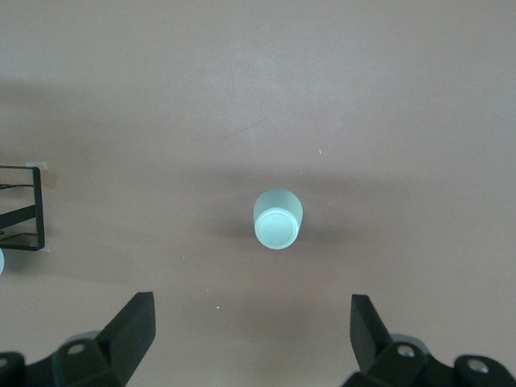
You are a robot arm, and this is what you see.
**Question:** What forward advance puts the fingertips level with the light blue cup @ (279, 210) (m)? Number only.
**Answer:** 0.263

